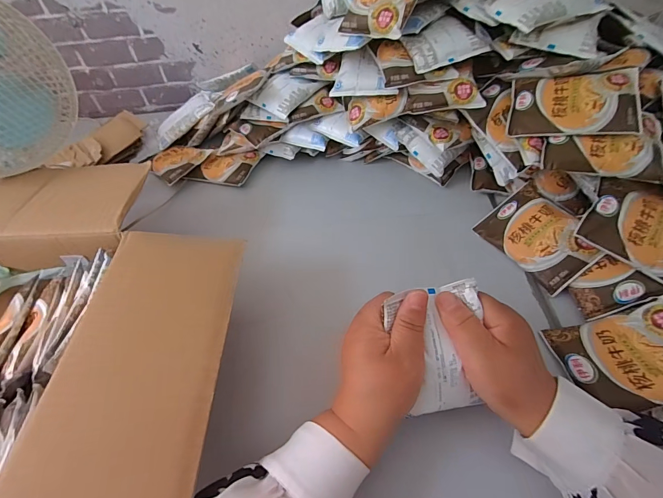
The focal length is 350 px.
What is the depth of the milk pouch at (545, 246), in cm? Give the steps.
Edges: (502, 202), (585, 271)
Real span ~ 13.8 cm
Apparent span = sqrt((585 - 502)**2 + (271 - 202)**2) = 108 px
Depth = focal length * real span / apparent span = 350 * 13.8 / 108 = 44.7 cm
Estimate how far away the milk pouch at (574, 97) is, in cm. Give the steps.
Edges: (510, 107), (640, 102)
Real span ~ 15.7 cm
Apparent span = sqrt((640 - 510)**2 + (107 - 102)**2) = 130 px
Depth = focal length * real span / apparent span = 350 * 15.7 / 130 = 42.3 cm
